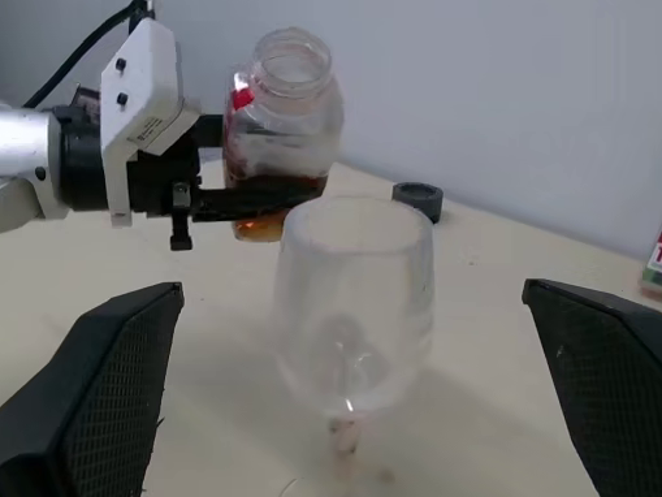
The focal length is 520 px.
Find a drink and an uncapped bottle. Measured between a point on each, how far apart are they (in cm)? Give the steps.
Drink: pixel (262, 227), depth: about 29.6 cm
Uncapped bottle: pixel (281, 134), depth: about 25.7 cm
Offset across the image: about 4.6 cm
Depth offset = 29.6 - 25.7 = 3.9 cm
Distance = sqrt(offset across the image^2 + depth offset^2) = sqrt(4.6^2 + 3.9^2) = 6.0 cm
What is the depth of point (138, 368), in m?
0.08
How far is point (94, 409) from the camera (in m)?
0.07
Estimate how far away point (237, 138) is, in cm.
26.0
